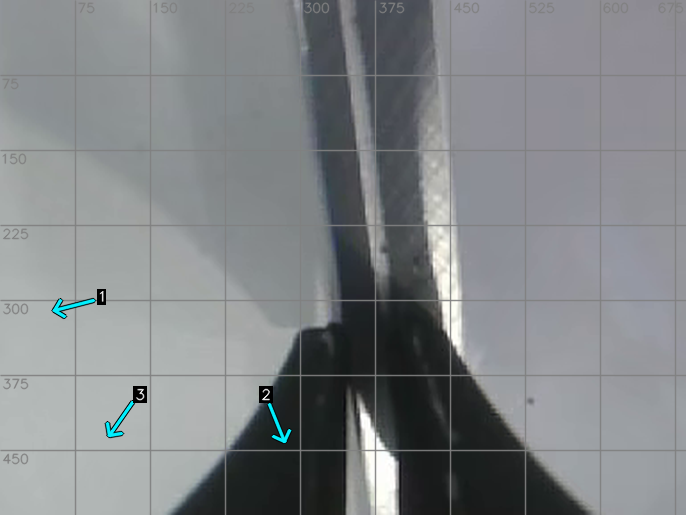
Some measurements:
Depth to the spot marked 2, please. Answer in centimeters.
9.0 centimetres
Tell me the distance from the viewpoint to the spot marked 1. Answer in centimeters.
13.3 centimetres
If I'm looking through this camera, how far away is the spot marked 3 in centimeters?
14.6 centimetres
